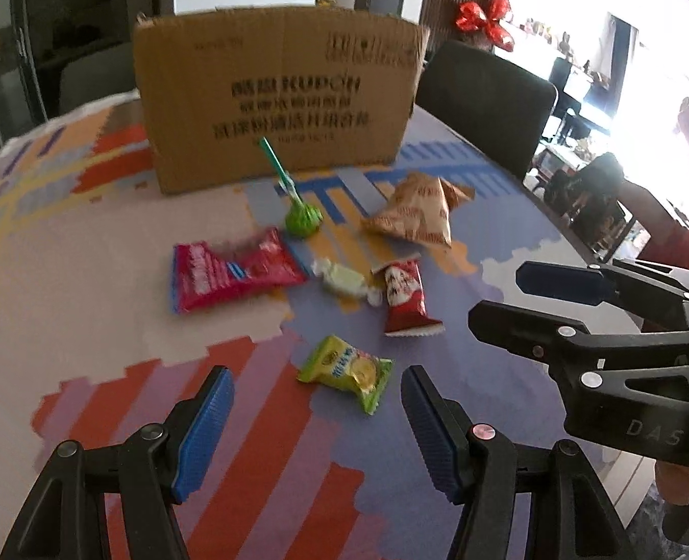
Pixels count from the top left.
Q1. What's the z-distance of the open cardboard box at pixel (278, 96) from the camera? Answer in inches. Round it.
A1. about 8 in

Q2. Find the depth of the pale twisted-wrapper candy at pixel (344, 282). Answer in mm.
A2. about 189 mm

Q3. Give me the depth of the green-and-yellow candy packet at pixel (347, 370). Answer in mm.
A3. about 148 mm

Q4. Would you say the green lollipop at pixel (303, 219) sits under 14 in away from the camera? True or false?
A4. true

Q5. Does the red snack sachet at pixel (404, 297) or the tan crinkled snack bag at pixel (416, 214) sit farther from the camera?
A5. the tan crinkled snack bag

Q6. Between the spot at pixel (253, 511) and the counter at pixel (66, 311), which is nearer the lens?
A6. the spot at pixel (253, 511)

